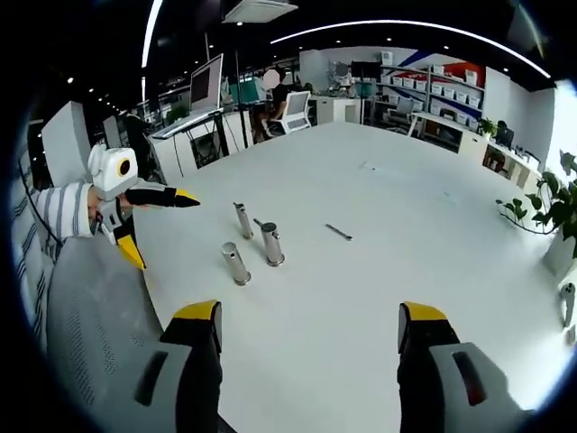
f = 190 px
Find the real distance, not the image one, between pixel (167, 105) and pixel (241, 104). 13 ft.
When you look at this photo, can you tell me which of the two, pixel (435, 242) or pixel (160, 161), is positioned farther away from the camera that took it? Pixel (160, 161).
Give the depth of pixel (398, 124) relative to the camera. 13 ft.
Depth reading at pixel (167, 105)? 11 ft.
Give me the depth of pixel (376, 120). 15 ft.
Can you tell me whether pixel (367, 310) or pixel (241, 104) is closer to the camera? Pixel (367, 310).
